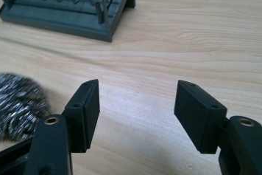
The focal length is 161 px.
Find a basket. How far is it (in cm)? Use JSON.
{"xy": [68, 15], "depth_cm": 23.9}
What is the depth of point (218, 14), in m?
0.229
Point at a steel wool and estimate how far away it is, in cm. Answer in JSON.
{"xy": [10, 105], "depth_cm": 12.5}
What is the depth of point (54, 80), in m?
0.190
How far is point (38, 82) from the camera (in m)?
0.191
